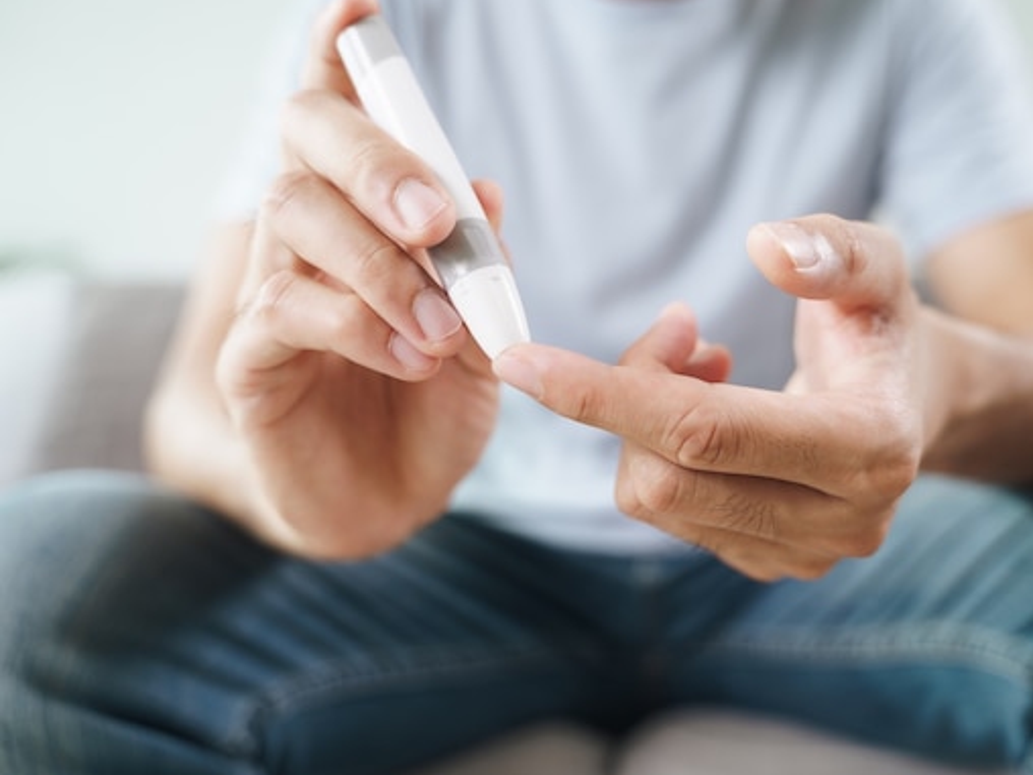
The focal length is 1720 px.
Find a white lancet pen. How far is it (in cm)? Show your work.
Pixel: (426, 137)
Edges: (360, 23), (511, 344)
Size in the image = √((511 − 360)² + (344 − 23)²) = 355 px
Real size ≈ 9.8 cm
Depth = focal length × real size ÷ size in the image = 1720 × 9.8 ÷ 355 = 47.5 cm
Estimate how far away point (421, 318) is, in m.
0.47
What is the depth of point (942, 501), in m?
0.69
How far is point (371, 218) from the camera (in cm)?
47.4
